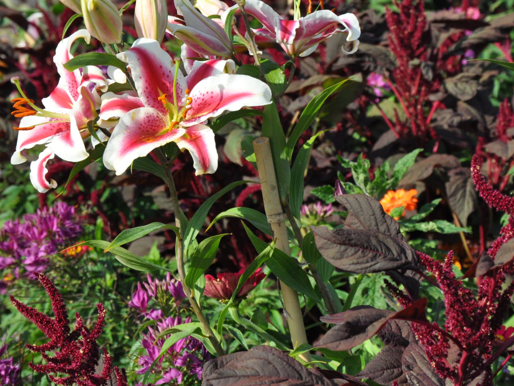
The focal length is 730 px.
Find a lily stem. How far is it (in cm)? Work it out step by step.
Location: (181, 256)
Opposite edges: (159, 149), (218, 356)
Apparent size = sqrt((218 - 159)**2 + (356 - 149)**2) = 215 px
Real size ~ 25.7 cm
Depth = focal length * real size / apparent size = 730 * 25.7 / 215 = 87.3 cm
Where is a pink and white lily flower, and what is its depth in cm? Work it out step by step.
Location: (175, 106)
Opposite edges: (102, 116), (262, 81)
Apparent size = sqrt((262 - 102)**2 + (116 - 81)**2) = 164 px
Real size ~ 17.4 cm
Depth = focal length * real size / apparent size = 730 * 17.4 / 164 = 77.5 cm
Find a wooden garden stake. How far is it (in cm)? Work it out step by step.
Location: (280, 236)
Opposite edges: (260, 138), (304, 360)
Apparent size = sqrt((304 - 260)**2 + (360 - 138)**2) = 226 px
Real size ~ 26.2 cm
Depth = focal length * real size / apparent size = 730 * 26.2 / 226 = 84.6 cm
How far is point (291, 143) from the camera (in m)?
0.87
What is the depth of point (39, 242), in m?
1.29
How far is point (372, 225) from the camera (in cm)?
75.8
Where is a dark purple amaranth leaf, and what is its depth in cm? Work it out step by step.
Location: (364, 250)
Opposite edges: (315, 241), (417, 260)
Apparent size = sqrt((417 - 315)**2 + (260 - 241)**2) = 104 px
Real size ~ 10.4 cm
Depth = focal length * real size / apparent size = 730 * 10.4 / 104 = 73.0 cm
